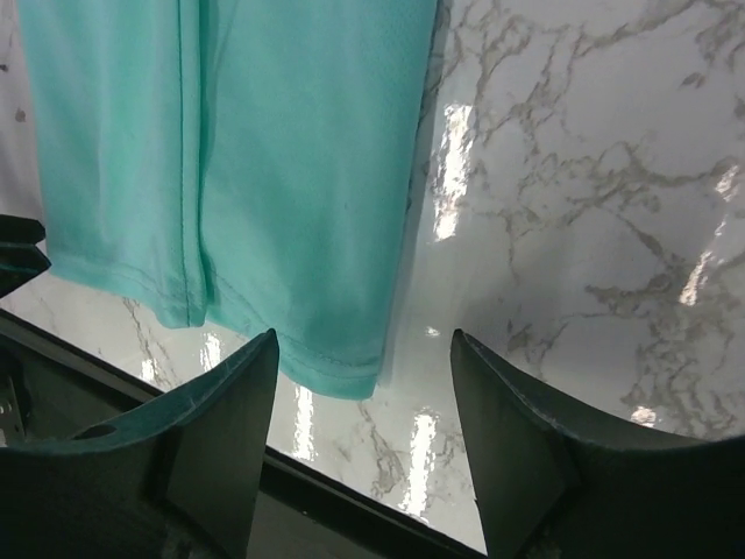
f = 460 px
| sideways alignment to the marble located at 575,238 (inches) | right: 2.3 |
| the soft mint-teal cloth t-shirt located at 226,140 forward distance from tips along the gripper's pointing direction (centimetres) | 7.0 |
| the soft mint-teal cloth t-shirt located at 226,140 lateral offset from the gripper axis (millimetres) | left: 52 |
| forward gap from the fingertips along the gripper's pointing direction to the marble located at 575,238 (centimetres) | 0.9 |
